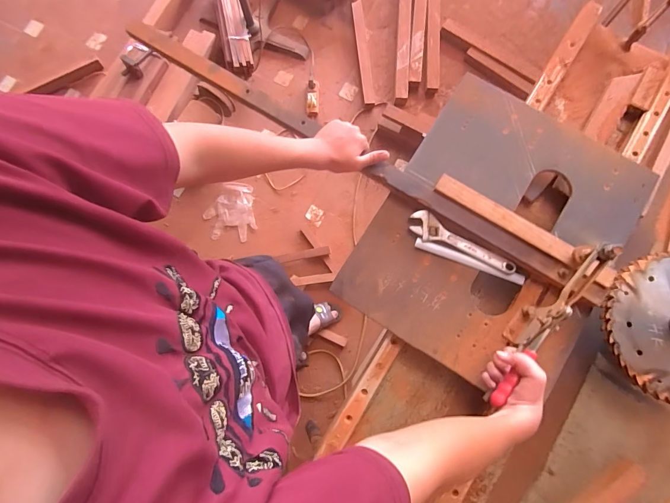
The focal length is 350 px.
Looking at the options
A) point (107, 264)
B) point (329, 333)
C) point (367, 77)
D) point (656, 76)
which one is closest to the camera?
point (107, 264)

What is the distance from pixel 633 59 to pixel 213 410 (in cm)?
101.6

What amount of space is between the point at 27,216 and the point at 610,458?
0.848m

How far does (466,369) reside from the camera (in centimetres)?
58.5

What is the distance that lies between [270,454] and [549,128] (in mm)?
714

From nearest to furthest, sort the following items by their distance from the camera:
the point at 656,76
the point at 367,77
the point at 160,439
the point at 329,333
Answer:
the point at 160,439, the point at 656,76, the point at 329,333, the point at 367,77

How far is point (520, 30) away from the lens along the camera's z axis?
1693 mm

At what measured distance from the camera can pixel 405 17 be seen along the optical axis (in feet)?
5.461

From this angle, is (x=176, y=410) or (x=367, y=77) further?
(x=367, y=77)

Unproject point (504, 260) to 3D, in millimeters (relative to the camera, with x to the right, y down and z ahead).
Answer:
(296, 16, 613)

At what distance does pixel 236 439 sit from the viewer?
1.004 feet

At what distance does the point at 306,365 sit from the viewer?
4.639 feet

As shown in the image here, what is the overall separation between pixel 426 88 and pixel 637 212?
1176 millimetres

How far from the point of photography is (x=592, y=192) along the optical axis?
647mm

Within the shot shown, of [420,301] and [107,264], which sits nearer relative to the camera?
[107,264]

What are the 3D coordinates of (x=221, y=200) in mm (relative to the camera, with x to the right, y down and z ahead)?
(-495, -223, 1534)

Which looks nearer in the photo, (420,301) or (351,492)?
(351,492)

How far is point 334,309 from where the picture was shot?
1451 mm

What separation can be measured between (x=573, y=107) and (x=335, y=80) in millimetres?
1149

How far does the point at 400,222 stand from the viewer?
2.068 feet

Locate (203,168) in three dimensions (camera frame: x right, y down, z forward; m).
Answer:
(-0.156, -0.098, 0.419)

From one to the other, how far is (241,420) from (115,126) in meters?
0.287

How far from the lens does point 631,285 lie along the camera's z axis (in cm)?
58.7
